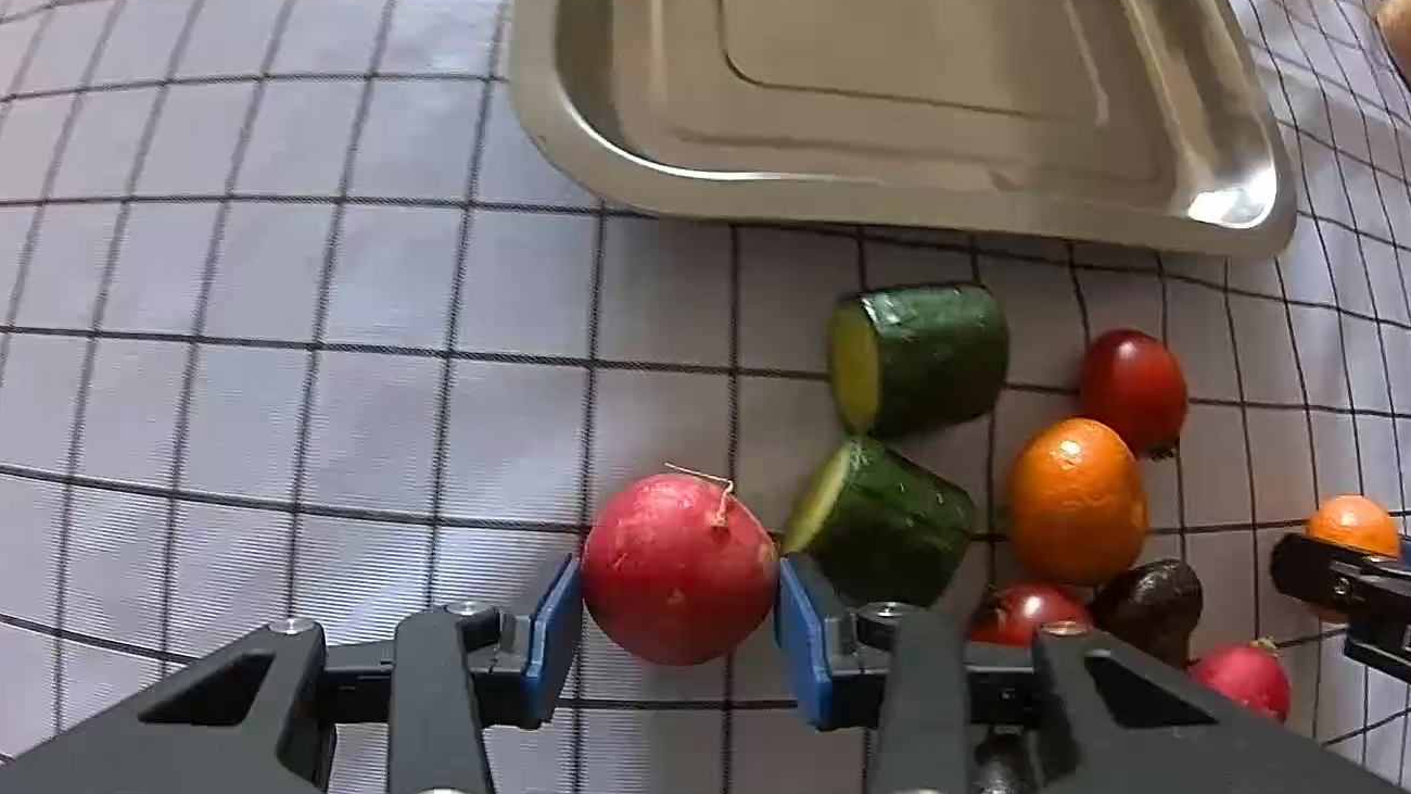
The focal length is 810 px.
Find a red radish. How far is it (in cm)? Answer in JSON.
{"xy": [678, 568], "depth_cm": 14.5}
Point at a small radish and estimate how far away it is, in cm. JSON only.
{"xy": [1242, 677], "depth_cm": 17.3}
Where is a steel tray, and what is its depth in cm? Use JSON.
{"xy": [557, 1], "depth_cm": 18.8}
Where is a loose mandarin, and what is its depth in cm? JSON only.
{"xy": [1076, 499], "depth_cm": 17.5}
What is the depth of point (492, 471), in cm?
18.9
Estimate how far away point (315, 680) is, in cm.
8.7
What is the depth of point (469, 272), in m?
0.201
